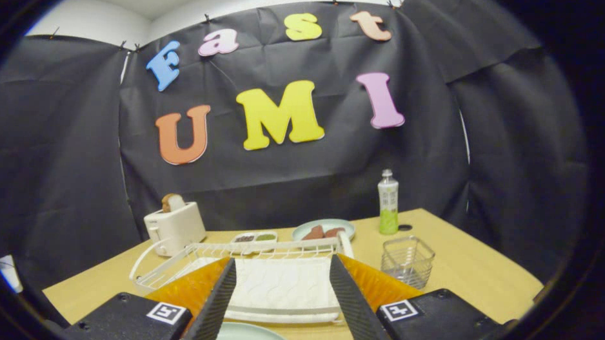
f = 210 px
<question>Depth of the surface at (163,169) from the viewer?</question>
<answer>Roughly 872 mm.</answer>
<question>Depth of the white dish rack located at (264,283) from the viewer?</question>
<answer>Roughly 355 mm.</answer>
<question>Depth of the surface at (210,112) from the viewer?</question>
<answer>Roughly 878 mm.</answer>
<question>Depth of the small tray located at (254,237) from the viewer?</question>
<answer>Roughly 677 mm.</answer>
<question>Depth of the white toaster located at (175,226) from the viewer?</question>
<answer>Roughly 533 mm.</answer>
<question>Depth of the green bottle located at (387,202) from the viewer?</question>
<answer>Roughly 552 mm.</answer>
